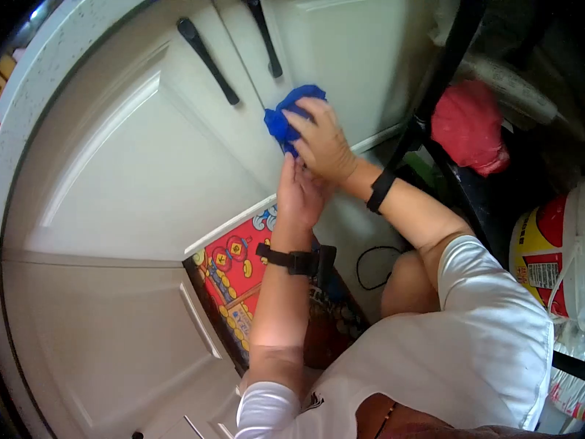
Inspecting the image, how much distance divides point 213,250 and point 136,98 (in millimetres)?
701

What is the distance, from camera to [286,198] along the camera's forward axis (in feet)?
1.201

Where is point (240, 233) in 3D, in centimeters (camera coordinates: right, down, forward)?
(-18.7, 4.9, 79.5)

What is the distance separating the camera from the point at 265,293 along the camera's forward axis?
0.338 meters

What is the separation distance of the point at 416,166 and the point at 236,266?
65.8 centimetres

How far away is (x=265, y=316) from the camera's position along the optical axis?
0.321 m

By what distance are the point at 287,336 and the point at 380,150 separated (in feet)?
2.054

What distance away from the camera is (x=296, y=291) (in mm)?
343

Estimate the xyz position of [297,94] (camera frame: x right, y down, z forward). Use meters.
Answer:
(0.007, -0.182, 0.291)

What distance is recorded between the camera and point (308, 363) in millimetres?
655

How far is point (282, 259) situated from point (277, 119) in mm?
213

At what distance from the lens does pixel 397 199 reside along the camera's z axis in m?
0.321

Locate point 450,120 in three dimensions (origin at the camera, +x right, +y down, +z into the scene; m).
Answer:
(0.212, -0.139, 0.229)

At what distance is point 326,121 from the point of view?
0.987ft

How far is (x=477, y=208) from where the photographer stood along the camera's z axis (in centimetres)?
26.3

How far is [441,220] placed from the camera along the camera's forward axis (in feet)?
0.938
